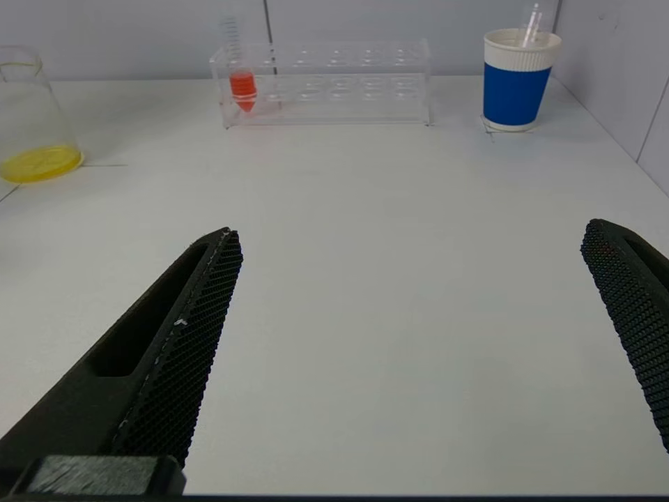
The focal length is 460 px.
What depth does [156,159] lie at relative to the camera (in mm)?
482

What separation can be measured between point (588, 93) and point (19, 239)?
1.966 ft

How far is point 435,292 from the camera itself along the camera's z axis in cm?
30.2

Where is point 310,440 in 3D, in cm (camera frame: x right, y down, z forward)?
(-1.2, 9.4, 22.6)

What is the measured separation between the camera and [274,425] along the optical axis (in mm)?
234

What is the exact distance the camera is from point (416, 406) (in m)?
0.235

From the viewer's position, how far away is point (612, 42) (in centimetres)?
45.9

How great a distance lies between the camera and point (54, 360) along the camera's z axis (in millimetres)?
281

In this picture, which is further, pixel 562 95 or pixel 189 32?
pixel 189 32

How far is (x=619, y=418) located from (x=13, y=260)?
16.48 inches

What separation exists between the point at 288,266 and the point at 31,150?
11.44 inches

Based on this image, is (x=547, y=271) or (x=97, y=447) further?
(x=547, y=271)

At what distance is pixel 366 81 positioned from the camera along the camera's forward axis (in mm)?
569

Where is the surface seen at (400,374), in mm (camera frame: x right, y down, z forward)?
(37, 69, 252)

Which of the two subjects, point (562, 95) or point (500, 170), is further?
point (562, 95)

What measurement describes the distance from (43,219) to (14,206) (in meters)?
0.042

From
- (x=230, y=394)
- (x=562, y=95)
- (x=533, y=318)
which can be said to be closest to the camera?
(x=230, y=394)

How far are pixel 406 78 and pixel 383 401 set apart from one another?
0.438 m

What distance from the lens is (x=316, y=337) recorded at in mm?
279

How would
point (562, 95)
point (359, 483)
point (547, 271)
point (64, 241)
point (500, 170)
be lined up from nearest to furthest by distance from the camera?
point (359, 483) → point (547, 271) → point (64, 241) → point (500, 170) → point (562, 95)

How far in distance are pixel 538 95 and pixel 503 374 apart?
34.1 centimetres

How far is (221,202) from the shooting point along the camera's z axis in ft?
1.338

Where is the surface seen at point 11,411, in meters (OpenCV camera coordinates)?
(-0.170, 0.085, 0.254)
